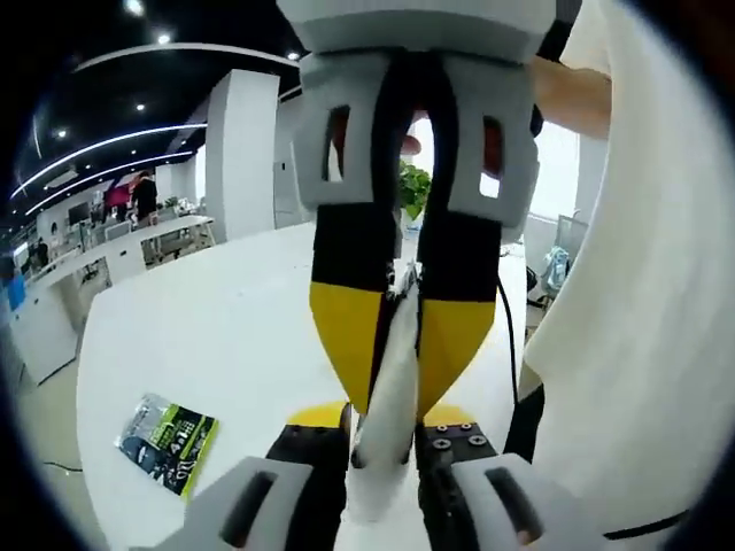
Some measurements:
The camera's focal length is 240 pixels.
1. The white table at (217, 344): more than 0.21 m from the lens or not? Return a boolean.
True
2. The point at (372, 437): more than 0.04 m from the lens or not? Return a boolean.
True
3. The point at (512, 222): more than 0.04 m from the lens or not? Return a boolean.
True
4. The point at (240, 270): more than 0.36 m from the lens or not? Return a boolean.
True
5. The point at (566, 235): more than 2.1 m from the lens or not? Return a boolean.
False
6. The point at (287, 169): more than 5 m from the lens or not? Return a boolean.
False
